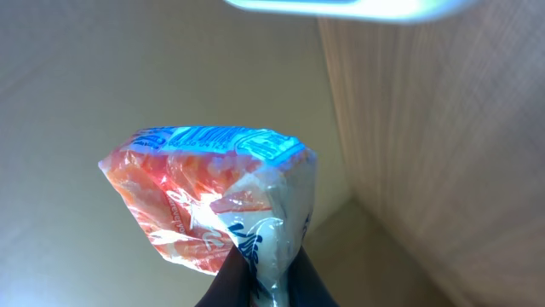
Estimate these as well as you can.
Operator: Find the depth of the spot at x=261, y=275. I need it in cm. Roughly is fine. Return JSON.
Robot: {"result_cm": 7}
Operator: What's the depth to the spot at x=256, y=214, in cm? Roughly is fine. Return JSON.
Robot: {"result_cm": 7}
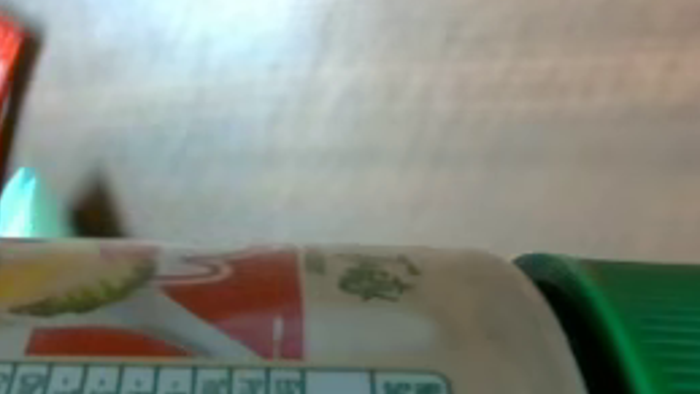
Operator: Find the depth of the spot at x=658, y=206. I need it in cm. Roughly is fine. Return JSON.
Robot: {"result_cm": 24}
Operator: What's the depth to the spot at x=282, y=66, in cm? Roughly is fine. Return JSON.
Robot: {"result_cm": 28}
